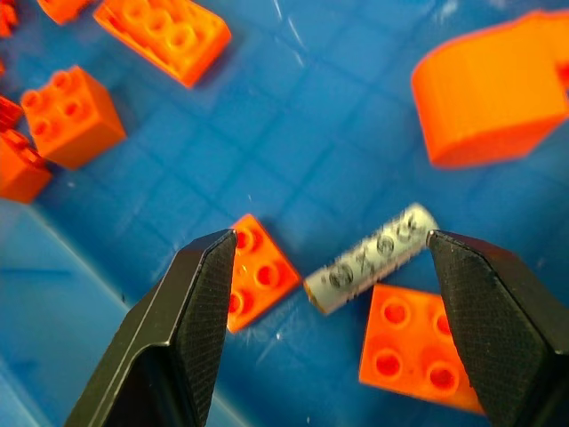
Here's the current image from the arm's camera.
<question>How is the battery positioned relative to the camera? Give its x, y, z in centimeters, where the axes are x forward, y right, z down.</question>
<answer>(11.5, 3.5, 1.2)</answer>
